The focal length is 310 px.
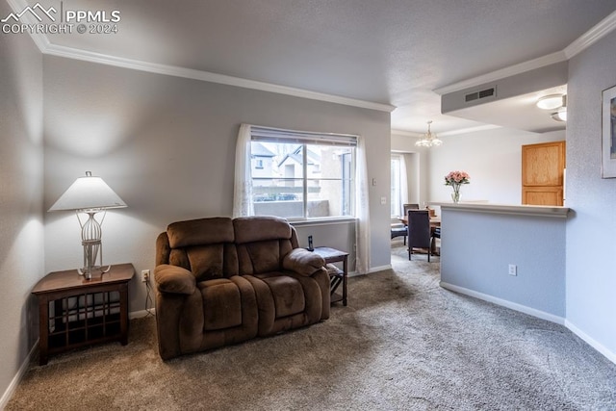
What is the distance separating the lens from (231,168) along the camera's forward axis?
11.8 feet

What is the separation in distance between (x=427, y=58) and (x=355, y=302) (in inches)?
106

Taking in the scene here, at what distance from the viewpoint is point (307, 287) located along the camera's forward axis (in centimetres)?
290

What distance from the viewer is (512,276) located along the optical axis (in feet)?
11.0

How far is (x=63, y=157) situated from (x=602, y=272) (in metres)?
4.69

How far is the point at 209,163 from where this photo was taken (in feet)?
11.4

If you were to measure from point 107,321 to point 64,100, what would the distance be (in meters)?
2.01

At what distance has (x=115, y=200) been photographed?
2613mm

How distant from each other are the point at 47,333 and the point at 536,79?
486cm

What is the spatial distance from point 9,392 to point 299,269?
2.16 metres

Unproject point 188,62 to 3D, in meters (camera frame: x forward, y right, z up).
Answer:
(3.08, -1.19, 1.43)

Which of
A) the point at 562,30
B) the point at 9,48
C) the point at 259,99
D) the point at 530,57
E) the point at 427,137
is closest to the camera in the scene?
the point at 9,48

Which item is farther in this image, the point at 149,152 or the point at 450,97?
the point at 450,97

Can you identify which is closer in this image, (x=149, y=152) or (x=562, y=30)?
(x=562, y=30)

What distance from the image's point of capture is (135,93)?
3084mm

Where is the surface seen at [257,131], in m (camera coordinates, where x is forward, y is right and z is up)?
(3.73, -0.61, 0.89)

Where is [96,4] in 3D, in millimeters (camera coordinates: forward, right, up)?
(2123, -1450, 1381)

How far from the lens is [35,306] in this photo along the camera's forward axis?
8.08 feet

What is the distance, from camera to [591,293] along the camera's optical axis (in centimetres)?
259

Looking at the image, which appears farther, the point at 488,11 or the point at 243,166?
the point at 243,166

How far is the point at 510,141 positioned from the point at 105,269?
274 inches

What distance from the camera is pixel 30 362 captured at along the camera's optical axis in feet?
7.59

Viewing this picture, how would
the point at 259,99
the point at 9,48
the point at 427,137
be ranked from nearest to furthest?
the point at 9,48 → the point at 259,99 → the point at 427,137
